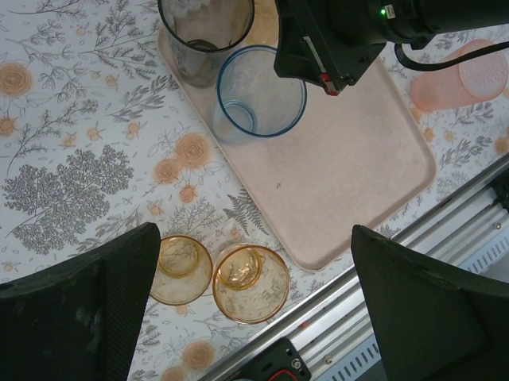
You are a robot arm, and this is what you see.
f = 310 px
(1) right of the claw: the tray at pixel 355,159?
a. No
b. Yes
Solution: b
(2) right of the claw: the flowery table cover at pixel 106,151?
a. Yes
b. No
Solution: b
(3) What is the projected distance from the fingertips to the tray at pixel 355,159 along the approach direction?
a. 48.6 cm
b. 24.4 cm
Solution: b
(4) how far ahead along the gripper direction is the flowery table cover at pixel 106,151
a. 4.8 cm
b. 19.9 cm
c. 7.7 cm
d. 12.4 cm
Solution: b
